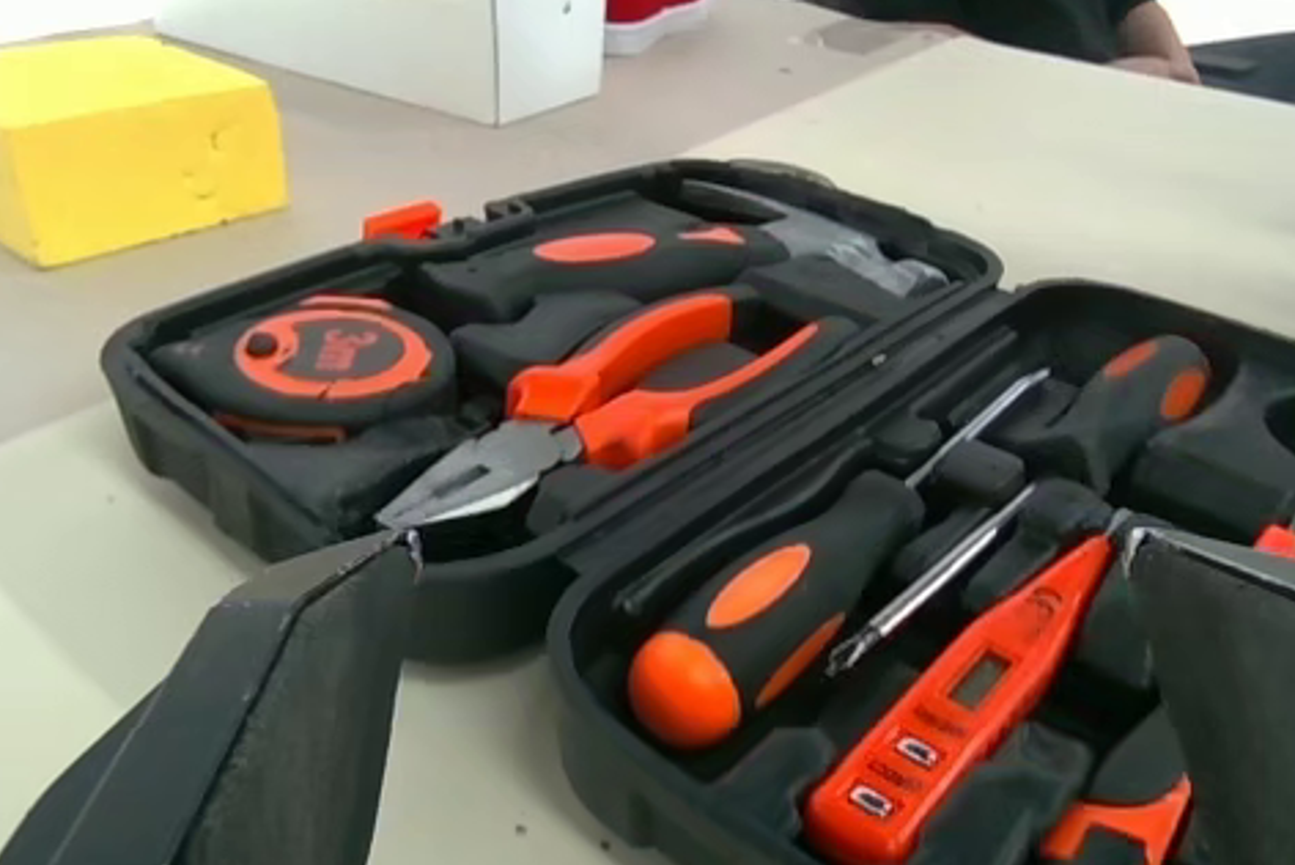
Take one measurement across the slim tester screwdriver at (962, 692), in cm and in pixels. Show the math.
Real span: about 1.8 cm
Edge pixels: (931, 664), (1006, 733)
Span in the image = sqrt((1006 - 931)^2 + (733 - 664)^2) = 102 px
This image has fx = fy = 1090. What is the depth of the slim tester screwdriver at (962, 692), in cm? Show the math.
Distance from the camera = focal length * real span / span in the image = 1090 * 1.8 / 102 = 19.2 cm
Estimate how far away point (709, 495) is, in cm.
22.2
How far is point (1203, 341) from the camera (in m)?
0.319
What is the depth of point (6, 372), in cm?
30.2
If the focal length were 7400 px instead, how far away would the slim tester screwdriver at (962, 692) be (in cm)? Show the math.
Distance from the camera = focal length * real span / span in the image = 7400 * 1.8 / 102 = 130.6 cm
